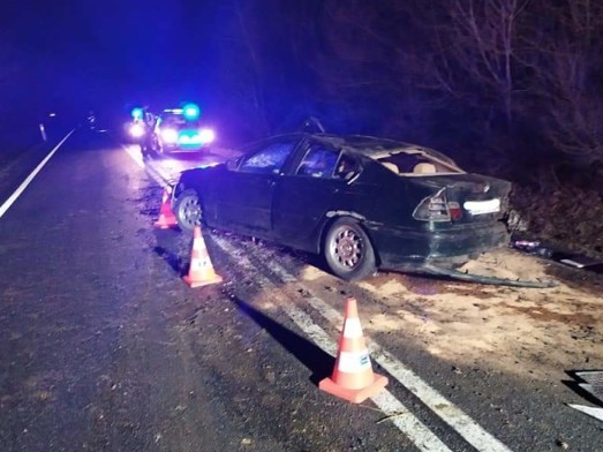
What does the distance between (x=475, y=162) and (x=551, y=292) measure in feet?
21.0

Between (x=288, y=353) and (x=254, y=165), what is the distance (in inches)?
128

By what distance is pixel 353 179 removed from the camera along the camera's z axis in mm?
5453

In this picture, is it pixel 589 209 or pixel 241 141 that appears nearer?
pixel 589 209

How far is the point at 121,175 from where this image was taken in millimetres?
14818

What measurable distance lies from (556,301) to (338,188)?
234 centimetres

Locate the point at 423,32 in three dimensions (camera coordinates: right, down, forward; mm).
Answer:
(2668, -4216, 11479)

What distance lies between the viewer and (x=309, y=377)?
366 centimetres

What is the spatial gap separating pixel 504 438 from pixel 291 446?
1174 millimetres

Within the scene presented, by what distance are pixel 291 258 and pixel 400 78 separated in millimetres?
7701

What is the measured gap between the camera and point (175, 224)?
8292mm

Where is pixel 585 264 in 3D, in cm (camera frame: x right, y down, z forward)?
(312, 42, 580)

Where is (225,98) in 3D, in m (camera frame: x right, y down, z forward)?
(-4.08, -6.84, 28.31)

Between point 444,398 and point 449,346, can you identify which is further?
point 449,346

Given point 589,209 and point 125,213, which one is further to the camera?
point 125,213

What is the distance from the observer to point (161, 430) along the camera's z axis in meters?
3.12

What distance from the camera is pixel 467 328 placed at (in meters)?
4.34

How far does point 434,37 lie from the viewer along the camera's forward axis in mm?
11051

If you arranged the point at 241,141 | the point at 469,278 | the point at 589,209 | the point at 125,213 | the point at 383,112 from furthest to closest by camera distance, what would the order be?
the point at 241,141 > the point at 383,112 > the point at 125,213 > the point at 589,209 > the point at 469,278

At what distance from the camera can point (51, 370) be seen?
12.8 feet

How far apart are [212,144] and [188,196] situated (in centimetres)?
1526

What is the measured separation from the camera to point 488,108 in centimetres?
1070

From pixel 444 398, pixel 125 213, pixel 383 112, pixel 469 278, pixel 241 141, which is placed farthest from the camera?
pixel 241 141
